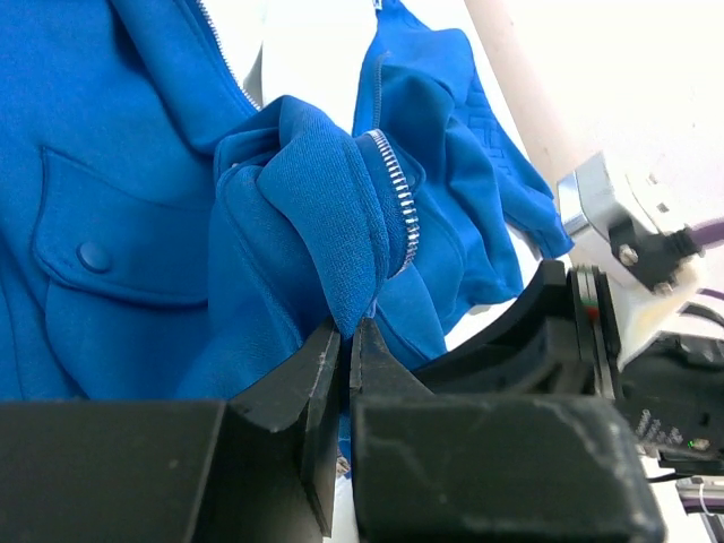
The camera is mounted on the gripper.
Judging from the image, how far is the zipper teeth at x=407, y=209 from pixel x=296, y=240 in mm? Leave out the unit.
36
Checking: how far is pixel x=497, y=53 from my camera right now in mm? Leave out the unit.
707
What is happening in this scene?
A gripper in the foreground is pinching a bunched-up part of a garment with a zipper. The rest of the garment is spread over a pale surface, and another robotic arm with cables is visible on the right.
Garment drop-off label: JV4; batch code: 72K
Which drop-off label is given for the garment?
The drop-off label given is JV4.
camera to the zipper teeth at x=407, y=209 distance pls
Use mm. Leave out the unit.
139
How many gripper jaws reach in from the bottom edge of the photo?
Two gripper jaws reach in from the bottom edge.
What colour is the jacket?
The jacket is blue.
